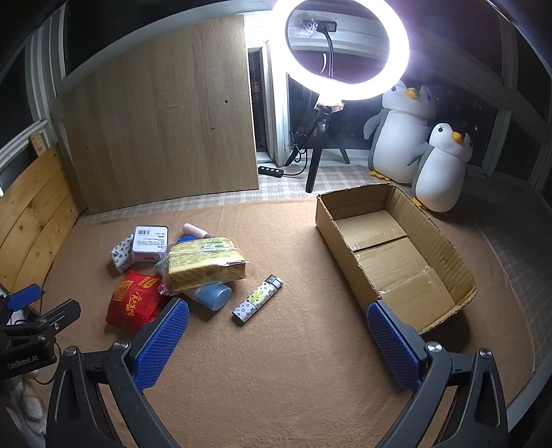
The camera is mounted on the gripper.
### Report the depth value at the tan blanket seen at x=276, y=379.
0.216 m

### Is the surface at x=234, y=203 located more distant from the camera compared to the surface at x=199, y=384? Answer yes or no.
yes

### What's the distance between the surface at x=234, y=203 and the tan blanket seen at x=276, y=379?
0.352 m

### Could you check which is nearer to the camera, the surface at x=121, y=333 or the surface at x=163, y=73?
the surface at x=121, y=333

### Give me the depth of the surface at x=395, y=332.
0.075 m

